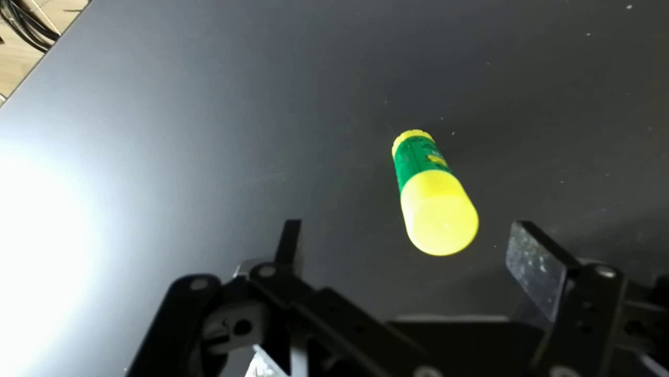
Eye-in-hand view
The table at pixel 313,104 is at a depth of 0.260m.
The nearer to the camera, of the point at 291,230 and the point at 416,297, is the point at 291,230.
The point at 314,92 has a depth from the camera of 0.257m.
Measured from the camera, the point at 631,169 is 0.265m away.
The distance from the point at 253,161 to the table at pixel 313,104 is 0.061m.
The segment joining the point at 519,309 and the point at 416,297 has a length of 0.085m.
Taking depth into account, the point at 291,230 and the point at 314,92 are 0.139m apart.
The z-distance from the camera to the point at 253,161 is 0.279m.
